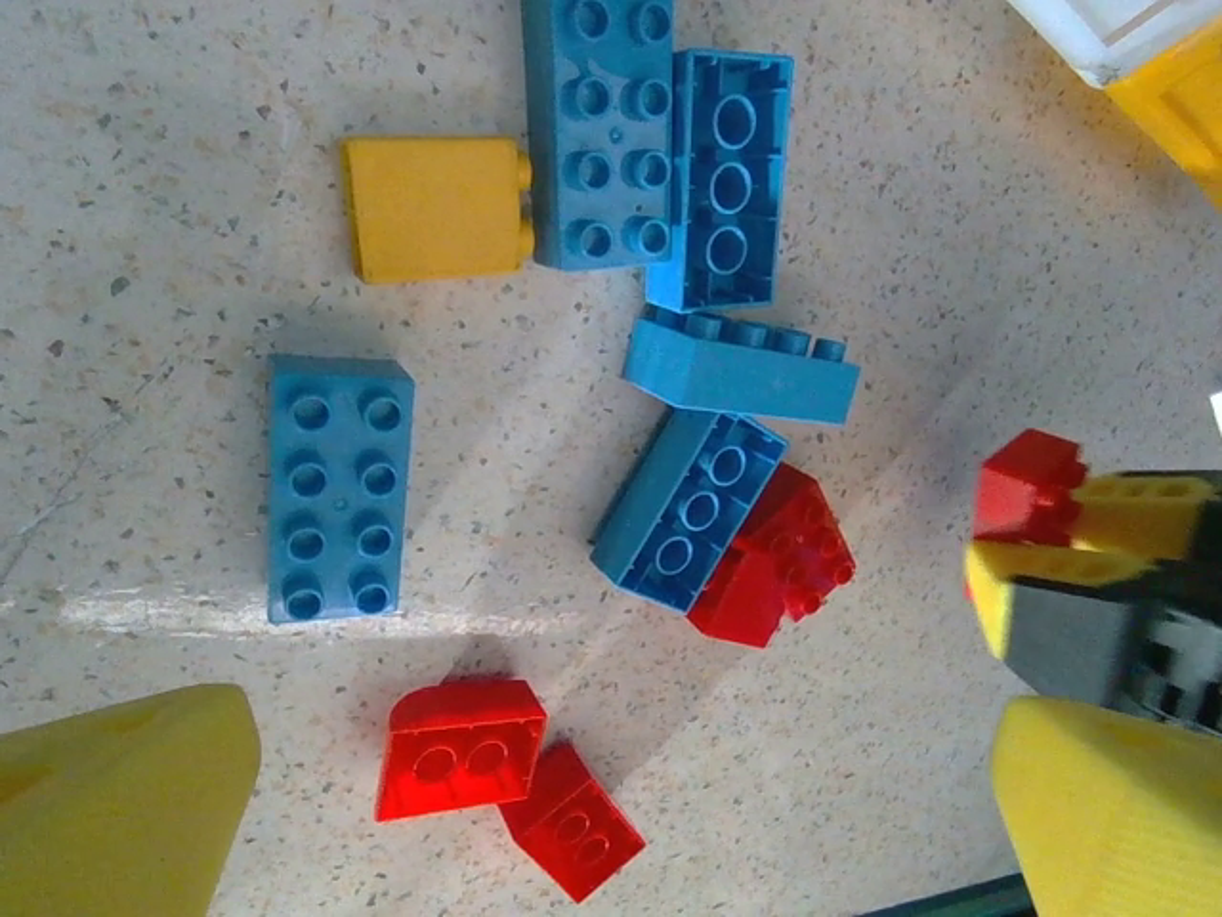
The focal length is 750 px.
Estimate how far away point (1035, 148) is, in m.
0.270
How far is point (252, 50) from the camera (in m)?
0.157
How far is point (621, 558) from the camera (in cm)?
22.3
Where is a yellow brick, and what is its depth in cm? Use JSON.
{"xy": [434, 201], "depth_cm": 16.9}
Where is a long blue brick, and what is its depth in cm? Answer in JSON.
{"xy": [600, 96], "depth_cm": 17.2}
